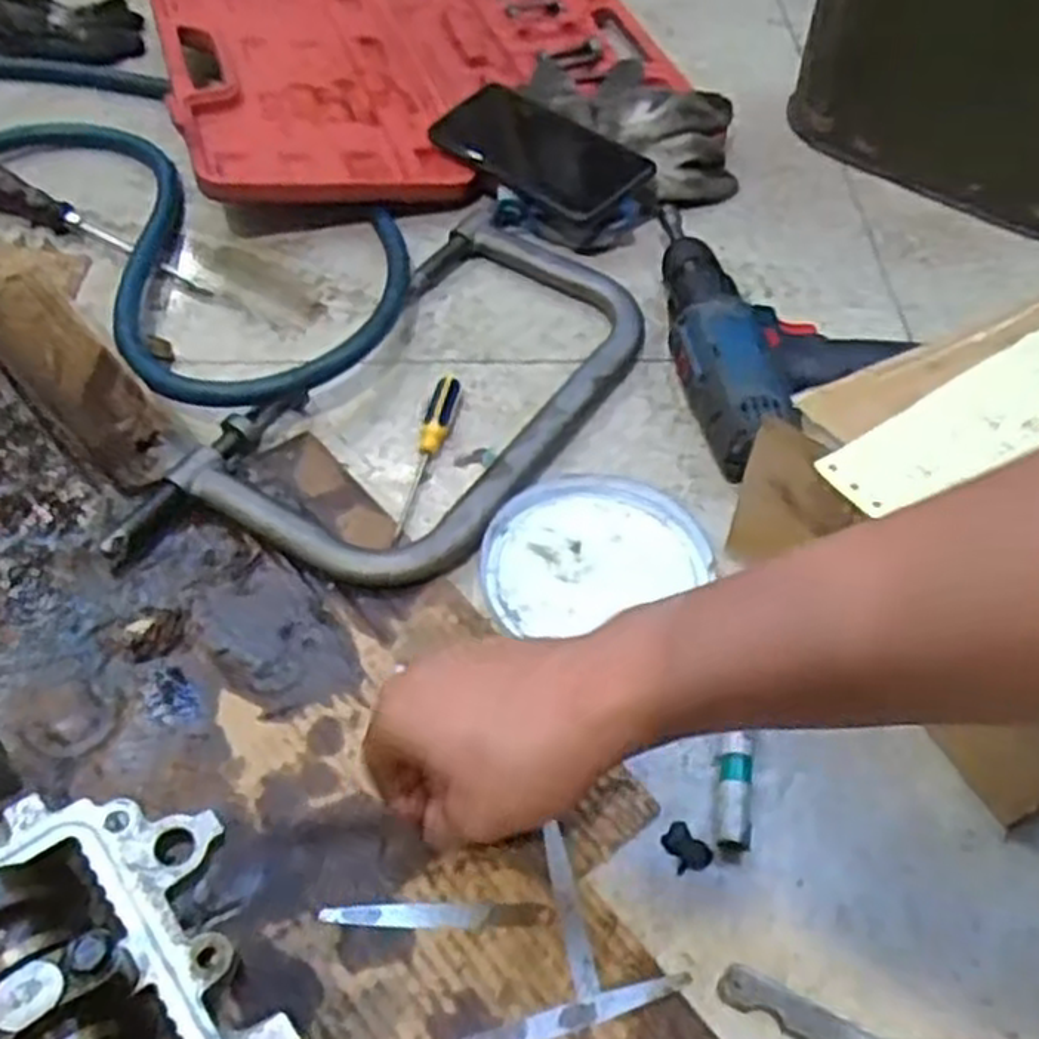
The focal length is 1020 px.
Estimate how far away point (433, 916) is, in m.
0.430
